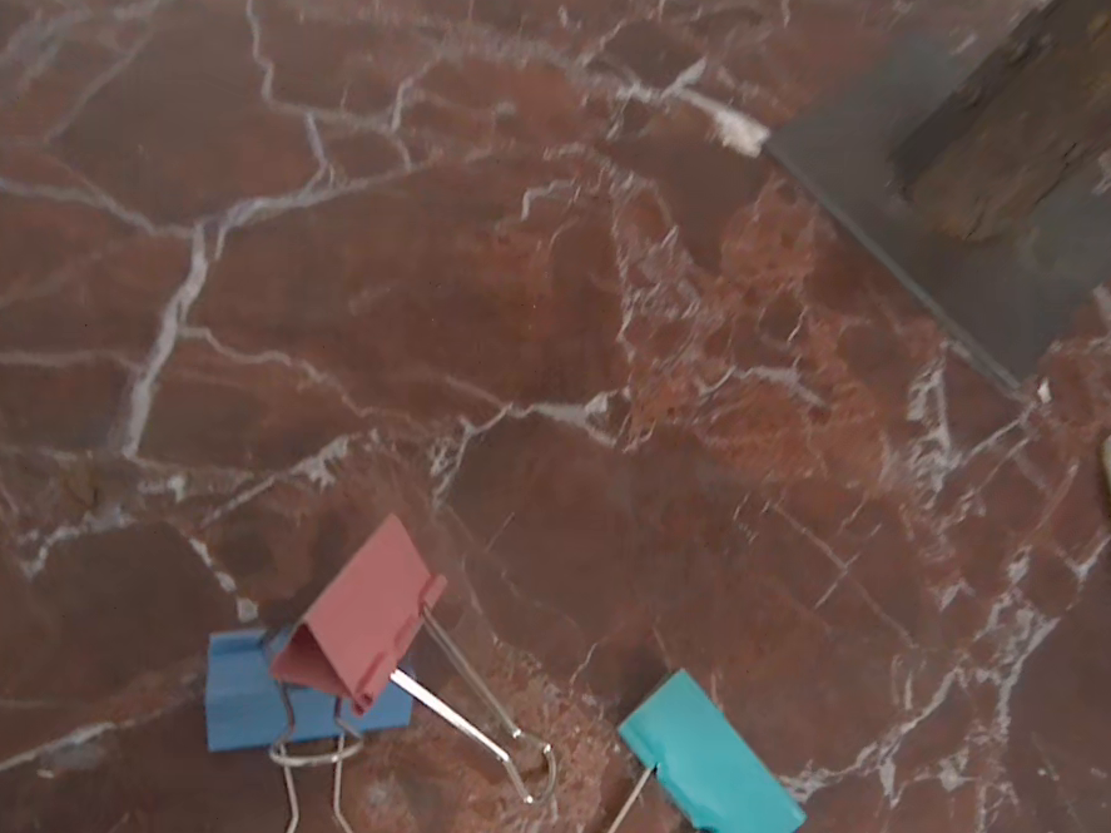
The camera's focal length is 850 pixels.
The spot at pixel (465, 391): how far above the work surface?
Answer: 0.0 centimetres
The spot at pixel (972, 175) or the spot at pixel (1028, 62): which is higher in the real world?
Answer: The spot at pixel (1028, 62)
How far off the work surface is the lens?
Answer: 24.0 centimetres
